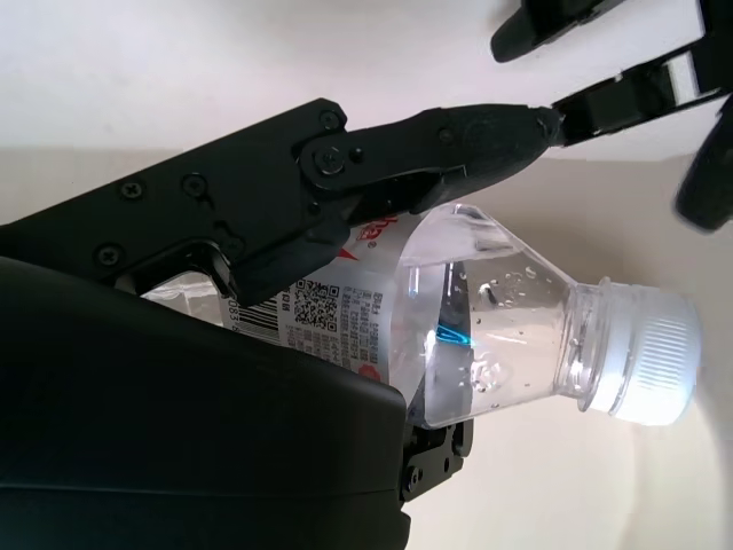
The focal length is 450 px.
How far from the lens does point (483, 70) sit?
360mm

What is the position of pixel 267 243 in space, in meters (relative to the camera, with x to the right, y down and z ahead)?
(-0.018, -0.006, 0.077)

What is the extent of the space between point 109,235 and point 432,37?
29.5cm

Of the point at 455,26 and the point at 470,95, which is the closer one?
the point at 455,26

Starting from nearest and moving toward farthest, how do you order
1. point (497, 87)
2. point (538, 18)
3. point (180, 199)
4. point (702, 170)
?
point (180, 199) → point (702, 170) → point (538, 18) → point (497, 87)

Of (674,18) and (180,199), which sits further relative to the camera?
(674,18)

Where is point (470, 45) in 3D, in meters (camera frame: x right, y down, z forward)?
(0.067, -0.164, 0.317)

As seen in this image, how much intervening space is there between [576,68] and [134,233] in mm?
389

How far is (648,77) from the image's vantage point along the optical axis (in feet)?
0.69

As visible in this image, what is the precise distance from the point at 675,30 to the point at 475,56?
0.14 meters

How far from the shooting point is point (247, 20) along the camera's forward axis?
0.903 feet

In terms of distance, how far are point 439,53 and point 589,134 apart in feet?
0.48

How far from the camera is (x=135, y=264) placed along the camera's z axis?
6.9 cm

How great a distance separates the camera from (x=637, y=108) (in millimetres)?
214

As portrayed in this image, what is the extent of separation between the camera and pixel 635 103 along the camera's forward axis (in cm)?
21.4

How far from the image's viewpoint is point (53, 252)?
65 millimetres

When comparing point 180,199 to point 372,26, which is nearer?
point 180,199

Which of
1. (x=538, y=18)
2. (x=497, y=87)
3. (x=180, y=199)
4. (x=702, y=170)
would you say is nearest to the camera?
(x=180, y=199)

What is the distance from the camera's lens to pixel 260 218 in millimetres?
77

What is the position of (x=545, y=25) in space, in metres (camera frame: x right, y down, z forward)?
(0.089, -0.132, 0.235)

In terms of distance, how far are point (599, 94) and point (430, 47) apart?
14.1 cm

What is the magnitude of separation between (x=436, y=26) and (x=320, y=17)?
0.08m

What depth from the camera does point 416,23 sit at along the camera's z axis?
0.942 feet
